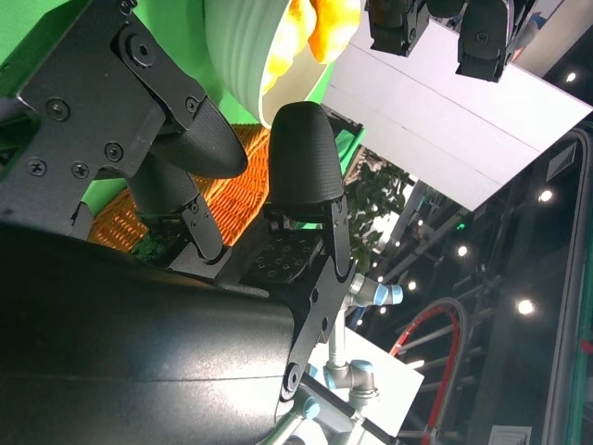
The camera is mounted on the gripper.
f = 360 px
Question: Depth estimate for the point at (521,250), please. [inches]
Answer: approx. 160.1 in

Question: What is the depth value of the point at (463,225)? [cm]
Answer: approx. 556.2 cm

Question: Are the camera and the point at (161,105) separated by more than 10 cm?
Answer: no

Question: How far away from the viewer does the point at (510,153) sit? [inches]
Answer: approx. 90.5 in

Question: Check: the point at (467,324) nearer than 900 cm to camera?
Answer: yes

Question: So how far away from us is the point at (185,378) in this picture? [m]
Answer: approx. 0.059 m

